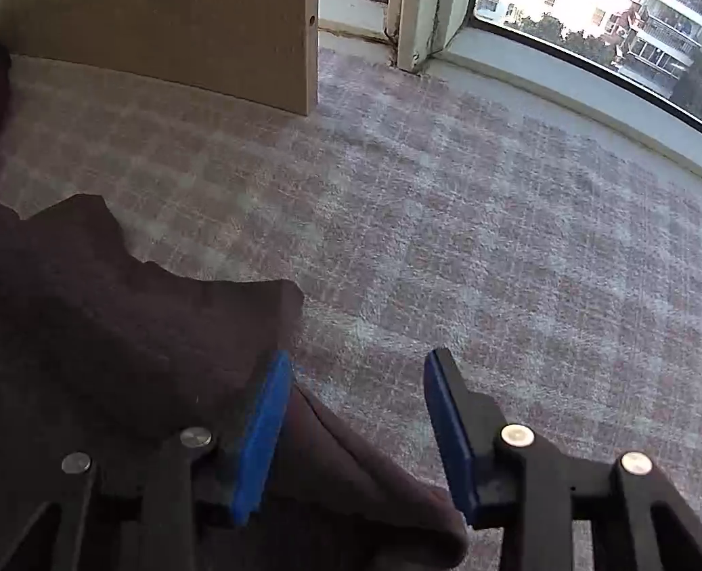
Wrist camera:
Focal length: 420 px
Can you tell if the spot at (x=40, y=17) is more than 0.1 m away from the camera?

yes

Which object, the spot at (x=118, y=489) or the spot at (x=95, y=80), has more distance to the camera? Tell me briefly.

The spot at (x=95, y=80) is the farther one.

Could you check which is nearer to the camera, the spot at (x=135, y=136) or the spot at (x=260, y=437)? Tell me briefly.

It's the spot at (x=260, y=437).

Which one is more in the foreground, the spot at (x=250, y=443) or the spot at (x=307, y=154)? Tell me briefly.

The spot at (x=250, y=443) is in front.

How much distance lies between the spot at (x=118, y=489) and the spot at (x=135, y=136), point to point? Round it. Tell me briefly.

Around 0.30 m, point to point.

